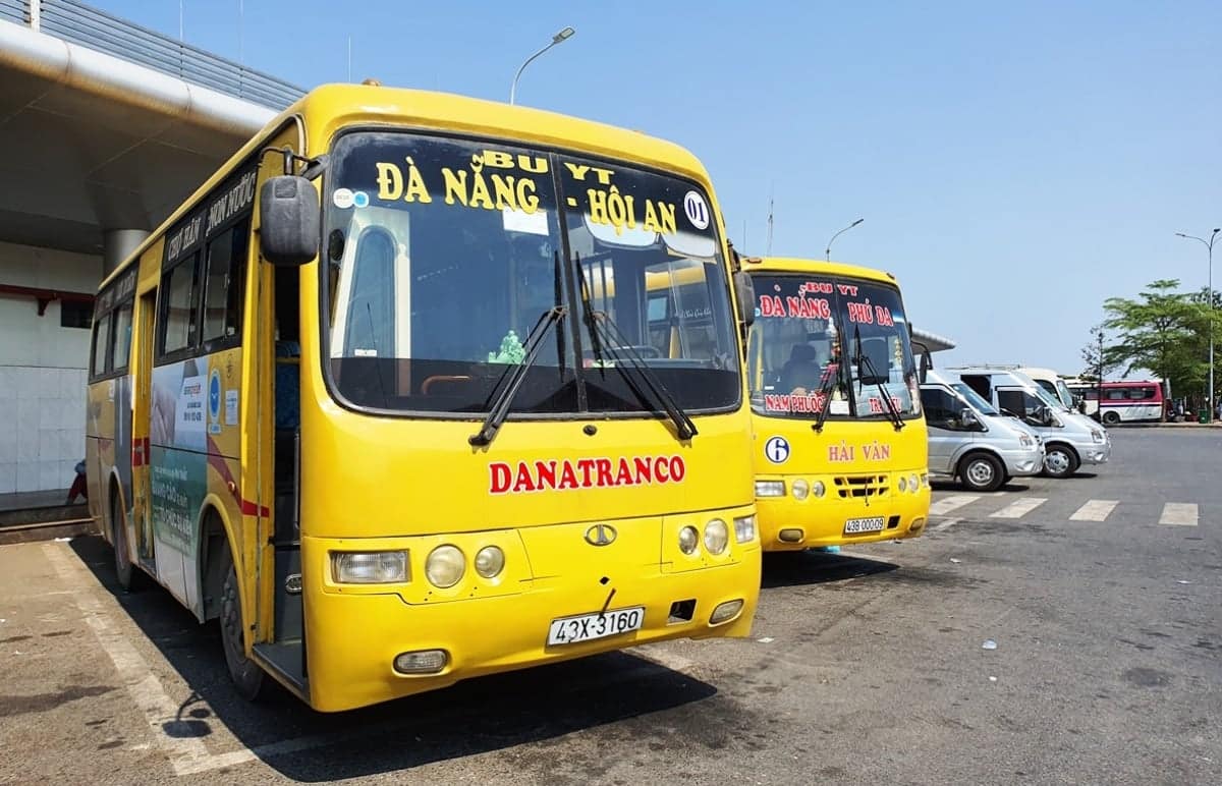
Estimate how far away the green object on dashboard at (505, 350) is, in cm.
439.1
